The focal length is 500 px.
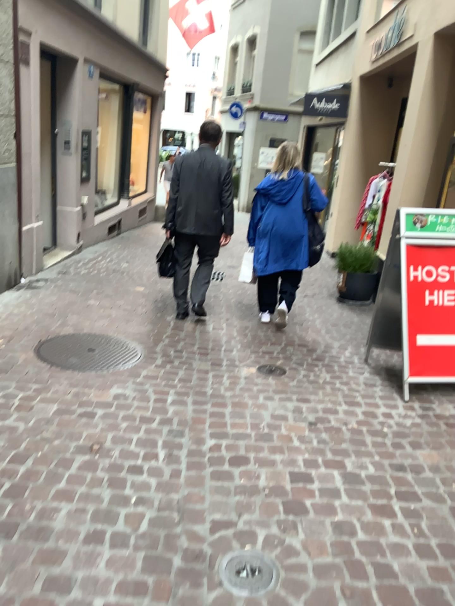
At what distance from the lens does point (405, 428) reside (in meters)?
2.72

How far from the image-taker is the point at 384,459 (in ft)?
7.86

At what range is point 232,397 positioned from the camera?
295 cm

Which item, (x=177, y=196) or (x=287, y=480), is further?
(x=177, y=196)

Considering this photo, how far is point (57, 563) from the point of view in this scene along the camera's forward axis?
164 cm

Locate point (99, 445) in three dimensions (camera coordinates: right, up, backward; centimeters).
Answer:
(-59, -69, -232)

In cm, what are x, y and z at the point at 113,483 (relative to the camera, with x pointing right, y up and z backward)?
(-47, -77, -207)

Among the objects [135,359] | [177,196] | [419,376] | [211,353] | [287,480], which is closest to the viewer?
[287,480]

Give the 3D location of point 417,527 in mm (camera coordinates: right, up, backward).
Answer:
(734, -893, -1930)

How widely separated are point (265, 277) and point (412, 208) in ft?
4.68

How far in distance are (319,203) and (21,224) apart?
2.75 meters

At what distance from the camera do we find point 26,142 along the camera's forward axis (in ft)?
15.4

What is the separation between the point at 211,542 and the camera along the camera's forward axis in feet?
5.94

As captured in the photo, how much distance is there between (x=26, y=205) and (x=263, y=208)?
2.27 meters

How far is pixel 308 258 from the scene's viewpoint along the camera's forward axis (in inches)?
168

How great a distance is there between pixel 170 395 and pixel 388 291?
1722 millimetres

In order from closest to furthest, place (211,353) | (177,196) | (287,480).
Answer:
(287,480) < (211,353) < (177,196)

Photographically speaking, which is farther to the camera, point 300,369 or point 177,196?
point 177,196

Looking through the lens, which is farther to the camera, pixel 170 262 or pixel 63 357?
pixel 170 262

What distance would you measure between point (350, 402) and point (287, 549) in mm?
1346

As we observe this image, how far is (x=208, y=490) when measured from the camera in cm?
210

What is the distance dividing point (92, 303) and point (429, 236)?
285cm

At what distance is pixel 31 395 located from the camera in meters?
2.72
